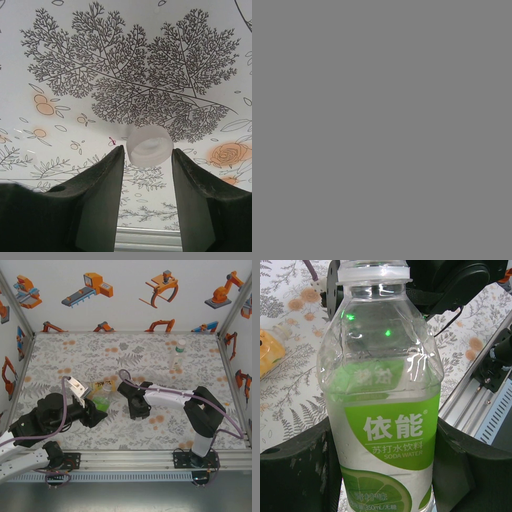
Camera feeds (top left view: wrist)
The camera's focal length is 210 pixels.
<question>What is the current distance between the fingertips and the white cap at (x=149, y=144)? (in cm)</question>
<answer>1.0 centimeters.</answer>
